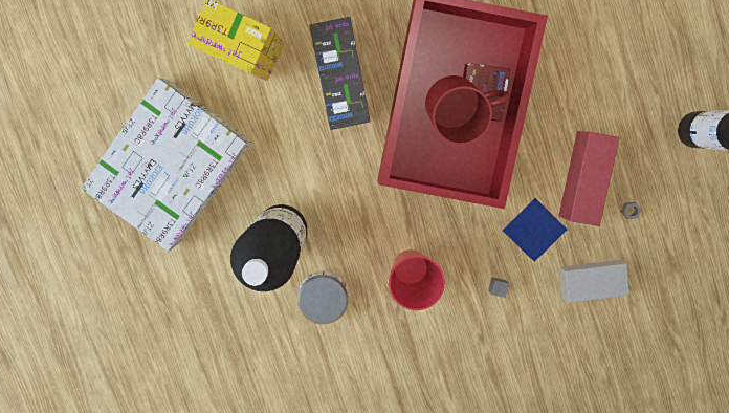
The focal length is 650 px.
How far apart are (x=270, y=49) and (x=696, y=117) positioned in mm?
674

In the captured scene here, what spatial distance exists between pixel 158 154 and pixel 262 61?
0.767ft

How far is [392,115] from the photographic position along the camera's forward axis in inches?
40.19

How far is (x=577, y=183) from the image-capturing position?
1.044 metres

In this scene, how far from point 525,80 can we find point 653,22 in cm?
25.4

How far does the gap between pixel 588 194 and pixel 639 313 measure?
0.250 metres

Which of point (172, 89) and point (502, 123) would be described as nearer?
point (172, 89)

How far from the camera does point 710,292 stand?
1.131 meters

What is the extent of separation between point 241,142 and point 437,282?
1.244 ft

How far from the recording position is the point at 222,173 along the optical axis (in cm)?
102.6

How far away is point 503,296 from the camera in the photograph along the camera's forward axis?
109.9 centimetres

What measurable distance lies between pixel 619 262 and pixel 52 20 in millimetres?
1013

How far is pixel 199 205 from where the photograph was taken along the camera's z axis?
103.2 centimetres

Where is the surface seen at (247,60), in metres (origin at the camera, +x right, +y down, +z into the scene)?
(-0.160, -0.200, 0.890)

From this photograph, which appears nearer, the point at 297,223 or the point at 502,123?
the point at 297,223

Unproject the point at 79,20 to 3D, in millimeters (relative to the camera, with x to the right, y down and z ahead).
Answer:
(-465, -303, 1050)

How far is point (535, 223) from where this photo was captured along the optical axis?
110.7cm

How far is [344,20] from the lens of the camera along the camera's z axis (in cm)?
97.1

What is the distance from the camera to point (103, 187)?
40.34 inches

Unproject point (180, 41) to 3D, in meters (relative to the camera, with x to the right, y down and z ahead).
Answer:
(-0.300, -0.269, 1.057)
